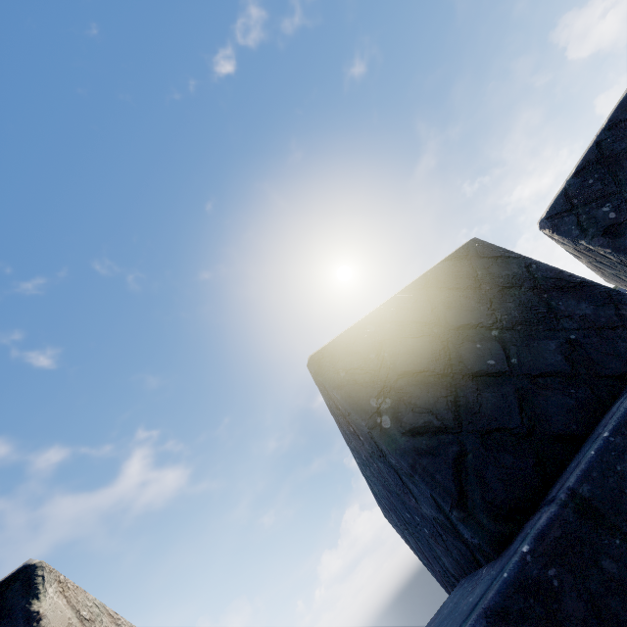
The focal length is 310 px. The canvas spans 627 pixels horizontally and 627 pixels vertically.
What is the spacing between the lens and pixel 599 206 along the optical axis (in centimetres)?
234

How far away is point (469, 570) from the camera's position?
118 cm

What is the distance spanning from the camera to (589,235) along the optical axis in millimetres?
2354

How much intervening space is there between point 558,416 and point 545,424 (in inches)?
2.5

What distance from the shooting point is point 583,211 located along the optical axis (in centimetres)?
239

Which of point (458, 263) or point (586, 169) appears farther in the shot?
point (586, 169)

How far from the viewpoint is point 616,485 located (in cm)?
74

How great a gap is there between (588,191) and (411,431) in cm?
251

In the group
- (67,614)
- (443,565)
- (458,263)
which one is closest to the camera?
(67,614)

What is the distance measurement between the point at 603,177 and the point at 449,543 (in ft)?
9.02

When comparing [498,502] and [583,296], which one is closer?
[498,502]

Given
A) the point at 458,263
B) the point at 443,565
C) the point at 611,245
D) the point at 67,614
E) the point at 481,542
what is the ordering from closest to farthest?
the point at 481,542
the point at 67,614
the point at 443,565
the point at 458,263
the point at 611,245

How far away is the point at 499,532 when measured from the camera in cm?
94

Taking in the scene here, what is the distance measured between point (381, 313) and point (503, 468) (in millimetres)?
821

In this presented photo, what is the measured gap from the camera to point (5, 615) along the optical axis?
988 mm

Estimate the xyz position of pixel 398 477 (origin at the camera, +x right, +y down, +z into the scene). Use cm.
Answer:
(35, 67, 128)

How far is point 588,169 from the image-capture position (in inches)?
94.6

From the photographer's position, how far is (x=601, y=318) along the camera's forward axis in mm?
1390

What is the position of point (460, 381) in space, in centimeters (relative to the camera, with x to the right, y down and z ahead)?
(61, 28, 129)

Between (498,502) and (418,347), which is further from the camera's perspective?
(418,347)

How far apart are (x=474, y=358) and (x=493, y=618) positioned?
0.90 meters

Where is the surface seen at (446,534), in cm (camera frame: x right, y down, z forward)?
(50, 83, 118)

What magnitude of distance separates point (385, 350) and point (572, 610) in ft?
3.13
